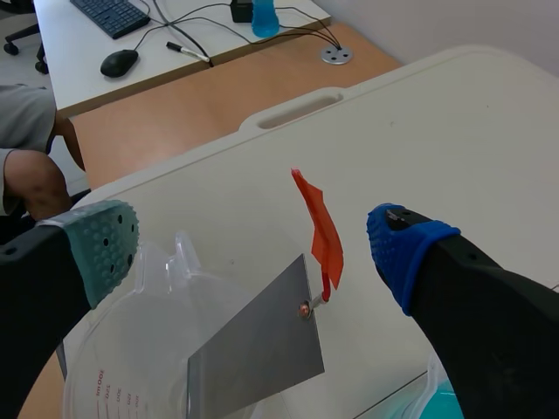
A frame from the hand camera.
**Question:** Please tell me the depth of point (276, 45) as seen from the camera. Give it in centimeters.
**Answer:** 82

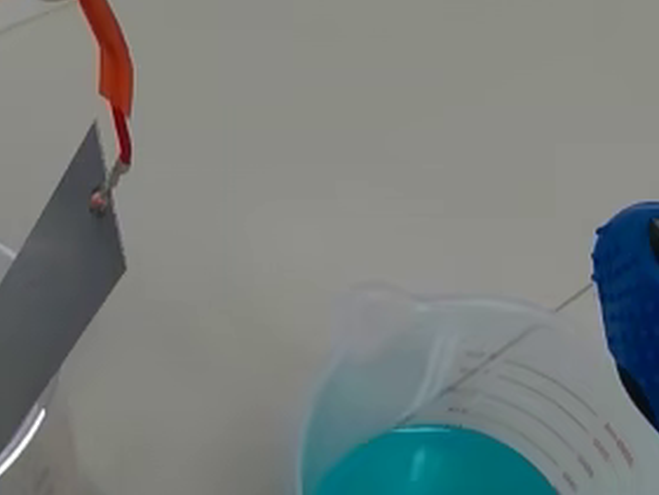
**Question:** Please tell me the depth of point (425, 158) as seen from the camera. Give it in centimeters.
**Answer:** 39

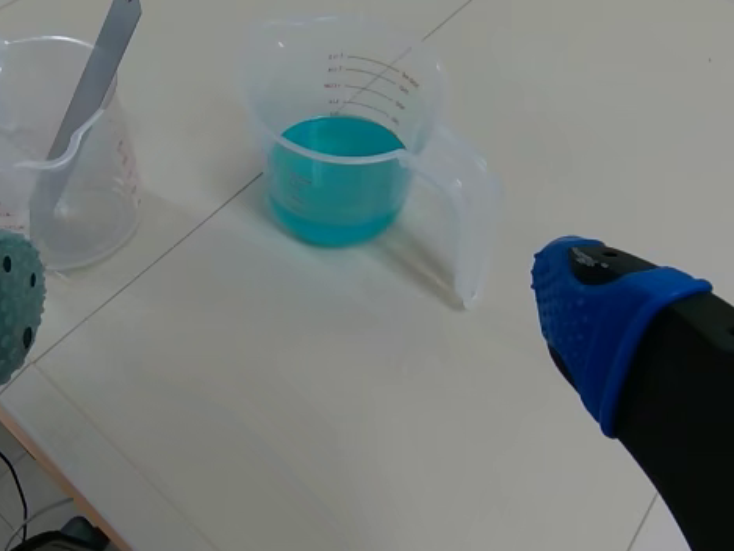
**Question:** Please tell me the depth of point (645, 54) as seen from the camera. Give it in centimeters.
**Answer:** 43

